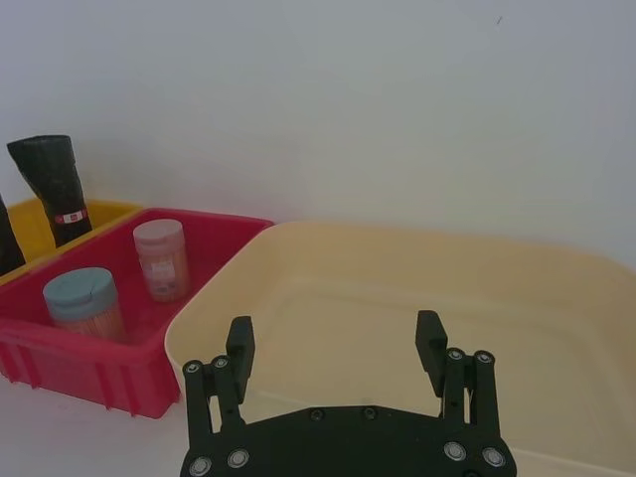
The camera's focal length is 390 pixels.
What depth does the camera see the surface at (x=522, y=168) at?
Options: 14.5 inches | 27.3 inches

14.5 inches

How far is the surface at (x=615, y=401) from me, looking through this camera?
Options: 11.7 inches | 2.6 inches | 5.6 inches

11.7 inches

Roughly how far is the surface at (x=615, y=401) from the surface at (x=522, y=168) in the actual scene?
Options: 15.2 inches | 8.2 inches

8.2 inches

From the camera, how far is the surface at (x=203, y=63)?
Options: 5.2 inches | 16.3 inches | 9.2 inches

16.3 inches

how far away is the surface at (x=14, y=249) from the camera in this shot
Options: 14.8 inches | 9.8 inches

14.8 inches

